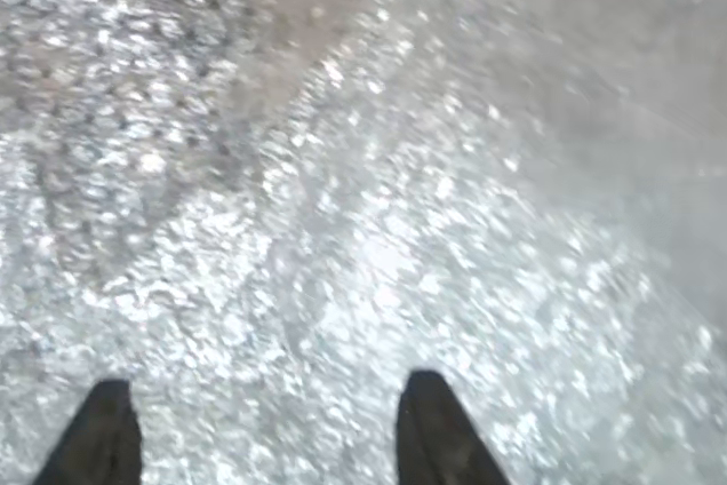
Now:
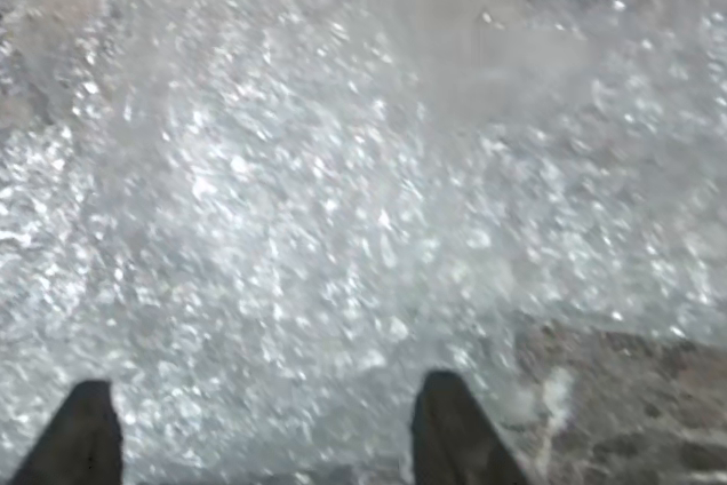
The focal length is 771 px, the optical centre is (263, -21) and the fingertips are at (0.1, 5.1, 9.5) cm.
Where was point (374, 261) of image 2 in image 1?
[557, 420]
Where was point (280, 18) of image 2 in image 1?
[510, 157]
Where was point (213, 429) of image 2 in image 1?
out of view
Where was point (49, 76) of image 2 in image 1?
[246, 144]
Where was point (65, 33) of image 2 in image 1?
[273, 109]
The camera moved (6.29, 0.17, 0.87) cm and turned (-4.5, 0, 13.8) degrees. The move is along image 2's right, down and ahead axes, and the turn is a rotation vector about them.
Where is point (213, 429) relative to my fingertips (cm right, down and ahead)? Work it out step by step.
Same point in image 1: out of view, so can't triangulate
Depth by eye ≈ 21.7 cm
Right of the camera ≈ -1.4 cm
Down from the camera ≈ 11.8 cm
Offset = (right, down, depth) − fingertips = (-1.4, 11.8, 21.7) − (0.1, 5.1, 9.5) = (-1.5, 6.7, 12.2) cm
If I closed now, would that point be between the fingertips? no
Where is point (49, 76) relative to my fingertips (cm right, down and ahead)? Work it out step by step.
Same point in image 1: (246, 144)
Lens distortion: small
Without the rotation = (246, 144) rotated by (4.5, 0, -13.8) degrees = (278, 81)
Shift in x = 278 − 49 = 229 px
Pixels from centre = 278 − 263 = 15 px
Depth = (focal length × move right − pixels from centre × move ahead) ÷ shift = (771 × 6.29 − 15 × 0.87) ÷ 229 = (4849.59 − 13.05) ÷ 229 = 4836.54 ÷ 229 = 21.1 cm
Right of the camera ≈ -5.9 cm
Down from the camera ≈ 2.5 cm
Offset = (right, down, depth) − fingertips = (-5.9, 2.5, 21.1) − (0.1, 5.1, 9.5) = (-6.0, -2.6, 11.6) cm
If I closed now, would that point be between the fingertips? no
